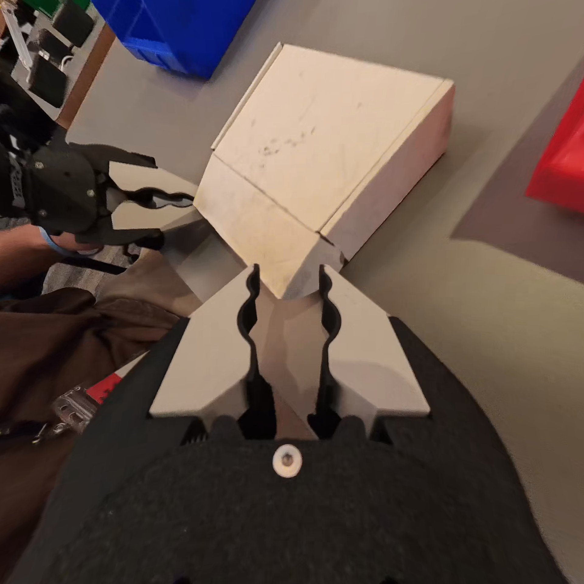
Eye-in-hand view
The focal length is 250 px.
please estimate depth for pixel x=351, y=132 About 0.150 metres from the camera.
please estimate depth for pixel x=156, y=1 About 0.266 metres from the camera.
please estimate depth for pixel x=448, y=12 About 0.196 metres from the camera.
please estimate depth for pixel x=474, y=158 About 0.165 metres from the camera.
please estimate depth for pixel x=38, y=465 About 0.213 metres from the camera.
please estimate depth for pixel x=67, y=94 About 0.620 metres from the camera.
